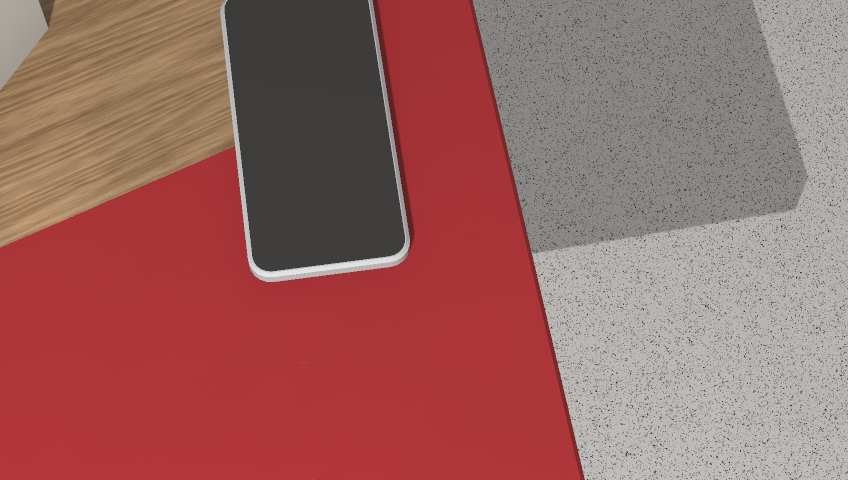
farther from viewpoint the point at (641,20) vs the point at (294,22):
the point at (641,20)
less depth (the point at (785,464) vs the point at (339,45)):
the point at (339,45)
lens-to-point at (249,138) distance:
29.3in
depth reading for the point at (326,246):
28.5in
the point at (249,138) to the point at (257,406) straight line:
4.7in
